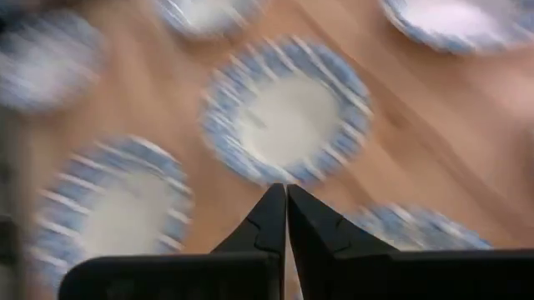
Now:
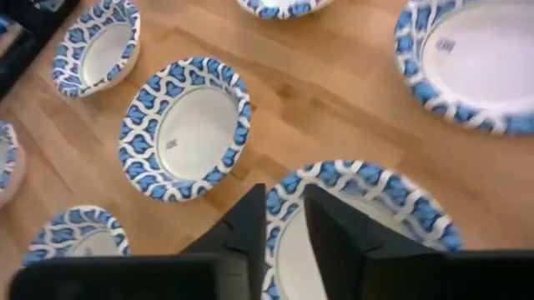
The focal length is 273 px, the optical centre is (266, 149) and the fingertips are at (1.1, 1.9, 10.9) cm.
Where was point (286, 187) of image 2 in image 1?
[381, 219]
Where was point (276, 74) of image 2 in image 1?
[388, 95]
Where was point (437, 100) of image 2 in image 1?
out of view
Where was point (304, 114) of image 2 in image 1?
[407, 149]
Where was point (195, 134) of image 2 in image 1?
[287, 123]
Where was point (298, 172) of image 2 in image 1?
[394, 208]
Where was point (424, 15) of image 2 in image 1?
out of view
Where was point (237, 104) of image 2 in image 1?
[343, 109]
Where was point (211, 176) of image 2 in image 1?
[293, 169]
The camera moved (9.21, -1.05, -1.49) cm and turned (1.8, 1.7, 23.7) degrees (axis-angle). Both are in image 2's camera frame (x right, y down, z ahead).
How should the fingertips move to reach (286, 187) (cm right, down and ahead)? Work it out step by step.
Match in image 1: (381, 219)
Lens distortion: small
With the camera's turn undone = (381, 219) rotated by (-1.8, -1.7, -23.7) degrees = (392, 177)
Shift in x = 392 - 286 = 106 px
Pixels from centre = 392 - 266 = 126 px
Depth = (focal length * move right - pixels from centre * move ahead) / shift = (273 * 9.21 - 126 * (-1.49)) / 106 = (2514.33 - (-187.74)) / 106 = 2702.07 / 106 = 25.5 cm
Right of the camera = (x - centre x) * depth / focal length = (286 - 266) * 25.5 / 273 = 1.9 cm
Down from the camera = (y - centre y) * depth / focal length = (187 - 149) * 25.5 / 273 = 3.5 cm
Offset = (right, down, depth) - fingertips = (1.9, 3.5, 25.5) - (1.1, 1.9, 10.9) = (0.8, 1.6, 14.6) cm
Between the fingers? no
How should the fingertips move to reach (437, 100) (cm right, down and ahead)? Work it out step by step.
Match in image 1: out of view, so can't triangulate
Depth ~ 23.4 cm
Right of the camera ~ 14.9 cm
Down from the camera ~ -4.3 cm
Offset = (right, down, depth) - fingertips = (14.9, -4.3, 23.4) - (1.1, 1.9, 10.9) = (13.8, -6.2, 12.5) cm
Between the fingers? no
